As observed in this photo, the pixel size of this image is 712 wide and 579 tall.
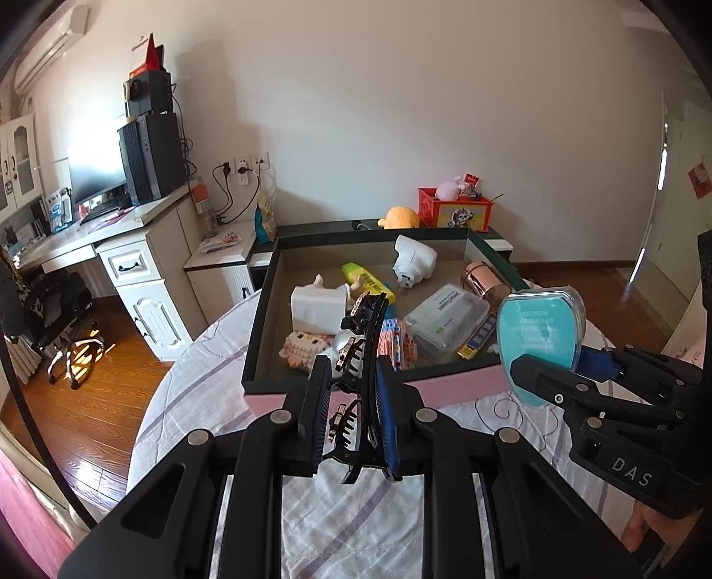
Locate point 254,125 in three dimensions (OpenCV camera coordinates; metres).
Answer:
(-0.439, -0.770, 1.039)

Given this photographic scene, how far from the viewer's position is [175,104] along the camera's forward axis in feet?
2.91

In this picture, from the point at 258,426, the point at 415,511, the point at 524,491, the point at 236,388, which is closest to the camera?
the point at 524,491

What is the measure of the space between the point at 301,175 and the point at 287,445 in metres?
1.31

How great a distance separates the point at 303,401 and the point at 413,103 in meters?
1.37

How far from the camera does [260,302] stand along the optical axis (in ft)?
0.81

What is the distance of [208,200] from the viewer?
1128 millimetres

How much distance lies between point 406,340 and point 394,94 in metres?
1.25

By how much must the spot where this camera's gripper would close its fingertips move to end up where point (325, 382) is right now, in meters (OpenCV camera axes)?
(-0.009, -0.002, -0.034)

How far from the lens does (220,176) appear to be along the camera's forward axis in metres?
1.14

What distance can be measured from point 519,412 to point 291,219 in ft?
4.31

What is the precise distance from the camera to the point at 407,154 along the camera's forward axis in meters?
1.19

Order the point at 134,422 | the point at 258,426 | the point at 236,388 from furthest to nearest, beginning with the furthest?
the point at 134,422
the point at 236,388
the point at 258,426

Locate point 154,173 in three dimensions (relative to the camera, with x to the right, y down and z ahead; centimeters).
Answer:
(-77.4, -47.2, 80.5)

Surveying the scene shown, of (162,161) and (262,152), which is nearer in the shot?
(162,161)

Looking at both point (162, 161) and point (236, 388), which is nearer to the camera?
point (236, 388)

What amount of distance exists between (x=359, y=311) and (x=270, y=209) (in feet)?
3.89

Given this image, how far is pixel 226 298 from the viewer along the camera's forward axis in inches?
44.06

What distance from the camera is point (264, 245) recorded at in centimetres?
116.6

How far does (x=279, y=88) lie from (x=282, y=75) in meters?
0.07

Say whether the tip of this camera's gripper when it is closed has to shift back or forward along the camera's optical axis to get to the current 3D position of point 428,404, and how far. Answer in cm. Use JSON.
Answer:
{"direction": "forward", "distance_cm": 7.3}

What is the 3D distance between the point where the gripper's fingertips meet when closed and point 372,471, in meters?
0.10

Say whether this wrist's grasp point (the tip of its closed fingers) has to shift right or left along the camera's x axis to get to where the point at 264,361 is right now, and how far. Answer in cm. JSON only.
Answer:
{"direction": "left", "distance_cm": 7.3}

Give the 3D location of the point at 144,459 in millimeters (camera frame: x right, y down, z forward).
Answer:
(-181, 147, 156)

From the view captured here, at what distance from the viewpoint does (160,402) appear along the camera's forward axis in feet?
0.69

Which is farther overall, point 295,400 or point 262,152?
point 262,152

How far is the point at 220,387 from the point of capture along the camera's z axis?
0.23m
